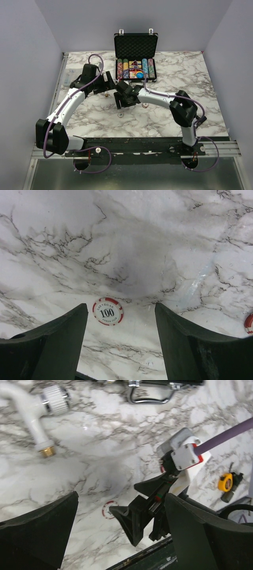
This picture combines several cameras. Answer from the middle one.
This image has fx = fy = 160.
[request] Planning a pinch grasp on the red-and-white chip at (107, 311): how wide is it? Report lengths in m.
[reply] 0.042m
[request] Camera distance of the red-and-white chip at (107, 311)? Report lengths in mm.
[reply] 198mm
